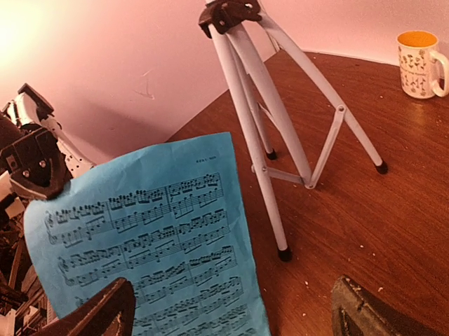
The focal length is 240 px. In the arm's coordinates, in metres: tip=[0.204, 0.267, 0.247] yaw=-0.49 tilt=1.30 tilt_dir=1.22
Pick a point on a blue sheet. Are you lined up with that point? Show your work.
Blue sheet: pixel (155, 245)
Spot straight below the gripper: (319, 335)
Offset right in the image ≈ -0.095 m
Offset up in the image ≈ 0.068 m
Image right, in the arm's axes = (cos(yaw), sin(yaw)) = (cos(-0.49), sin(-0.49)) = (0.882, -0.471)
Image up, in the arm's axes = (-sin(yaw), cos(yaw)) = (0.471, 0.882)
Move = offset right × image right + offset up × image up = -0.095 × (0.882, -0.471) + 0.068 × (0.471, 0.882) = (-0.052, 0.105) m
Target = tip + move = (0.204, 0.267) + (-0.052, 0.105) = (0.152, 0.372) m
Distance to move = √((-0.052)² + 0.105²) = 0.117 m
Lined up (within 0.02 m)? 0.117 ≥ 0.02, so no
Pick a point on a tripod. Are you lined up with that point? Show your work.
Tripod: pixel (282, 124)
Spot straight below the gripper: (319, 335)
Offset right in the image ≈ 0.036 m (measured parallel to the ground, though from here the point appears left of the landing spot)
Offset up in the image ≈ 0.212 m
Image right, in the arm's axes = (cos(yaw), sin(yaw)) = (cos(-0.49), sin(-0.49)) = (0.882, -0.471)
Image up, in the arm's axes = (-sin(yaw), cos(yaw)) = (0.471, 0.882)
Move = offset right × image right + offset up × image up = 0.036 × (0.882, -0.471) + 0.212 × (0.471, 0.882) = (0.132, 0.170) m
Target = tip + move = (0.204, 0.267) + (0.132, 0.170) = (0.336, 0.437) m
Distance to move = √(0.132² + 0.170²) = 0.215 m
Lined up (within 0.02 m)? 0.215 ≥ 0.02, so no
